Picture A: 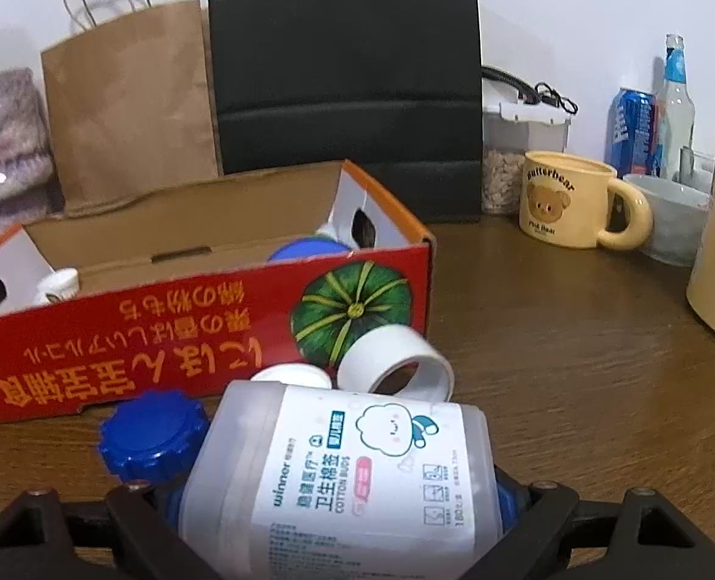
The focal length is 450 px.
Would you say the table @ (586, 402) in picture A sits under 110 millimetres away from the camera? no
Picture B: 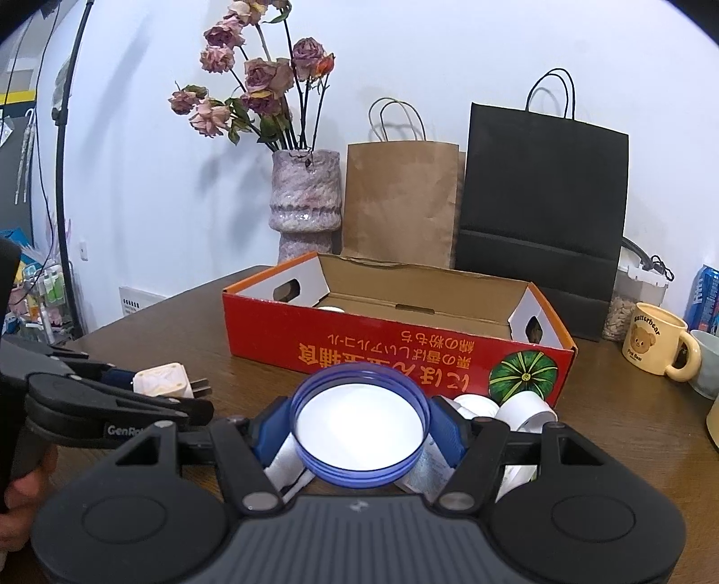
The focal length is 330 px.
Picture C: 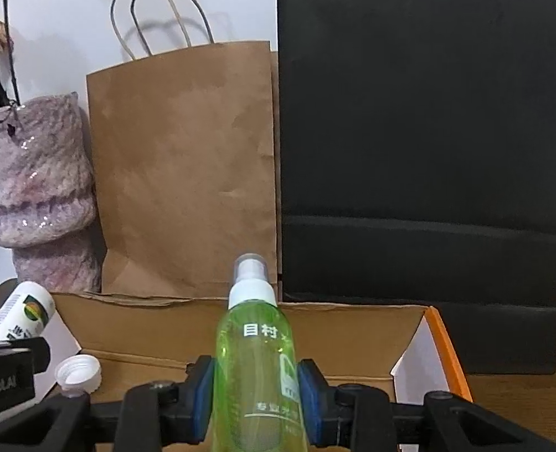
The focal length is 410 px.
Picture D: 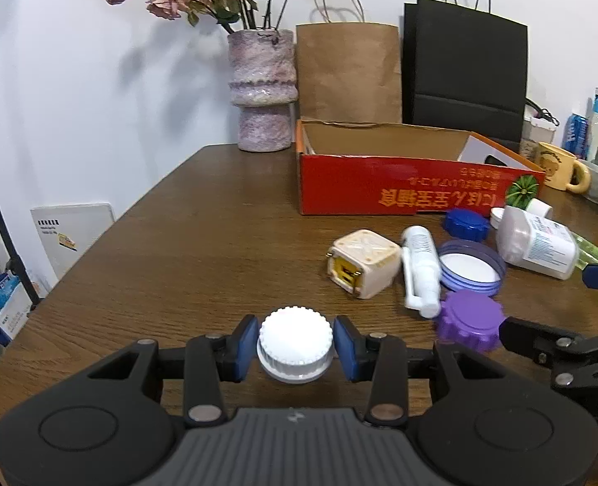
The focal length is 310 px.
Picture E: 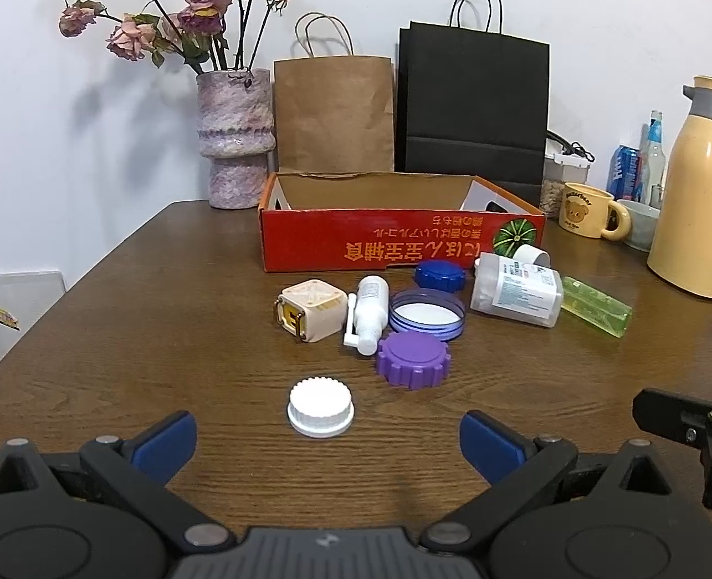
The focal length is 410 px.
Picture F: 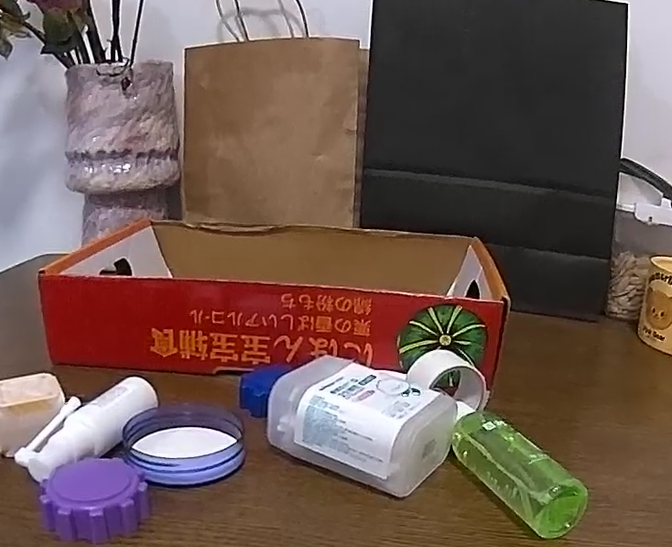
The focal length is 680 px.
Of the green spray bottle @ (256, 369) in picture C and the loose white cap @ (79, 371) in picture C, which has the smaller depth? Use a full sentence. Checking the green spray bottle @ (256, 369) in picture C against the loose white cap @ (79, 371) in picture C, the one with less depth is the green spray bottle.
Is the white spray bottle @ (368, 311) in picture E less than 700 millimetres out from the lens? yes
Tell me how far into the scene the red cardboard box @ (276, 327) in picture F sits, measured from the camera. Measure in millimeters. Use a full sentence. The red cardboard box @ (276, 327) in picture F has a depth from the camera of 459 millimetres.
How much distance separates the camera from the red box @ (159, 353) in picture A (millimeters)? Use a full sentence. The red box @ (159, 353) in picture A is at a depth of 206 millimetres.
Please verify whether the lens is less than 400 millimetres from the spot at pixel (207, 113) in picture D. no
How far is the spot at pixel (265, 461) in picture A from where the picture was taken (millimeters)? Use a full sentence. The spot at pixel (265, 461) in picture A lies at roughly 103 millimetres from the camera.
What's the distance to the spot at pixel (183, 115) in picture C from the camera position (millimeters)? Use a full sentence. Measured from the camera, the spot at pixel (183, 115) in picture C is 360 millimetres away.
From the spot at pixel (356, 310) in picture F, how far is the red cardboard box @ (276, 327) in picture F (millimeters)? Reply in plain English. Straight-line distance, the spot at pixel (356, 310) in picture F to the red cardboard box @ (276, 327) in picture F: 56 millimetres.
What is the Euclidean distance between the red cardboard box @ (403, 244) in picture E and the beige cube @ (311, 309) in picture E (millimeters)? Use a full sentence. The Euclidean distance from the red cardboard box @ (403, 244) in picture E to the beige cube @ (311, 309) in picture E measures 173 millimetres.
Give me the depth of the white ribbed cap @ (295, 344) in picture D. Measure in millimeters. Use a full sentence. The camera sees the white ribbed cap @ (295, 344) in picture D at a depth of 140 millimetres.
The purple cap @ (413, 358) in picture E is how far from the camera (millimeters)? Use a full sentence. The picture puts the purple cap @ (413, 358) in picture E at a depth of 285 millimetres.
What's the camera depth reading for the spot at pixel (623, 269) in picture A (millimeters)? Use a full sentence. From the look of it, the spot at pixel (623, 269) in picture A is 364 millimetres from the camera.
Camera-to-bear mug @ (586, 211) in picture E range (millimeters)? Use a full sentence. Along the camera's viewing axis, the bear mug @ (586, 211) in picture E is 631 millimetres out.
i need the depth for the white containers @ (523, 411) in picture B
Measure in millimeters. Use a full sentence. The white containers @ (523, 411) in picture B lies at roughly 210 millimetres from the camera.
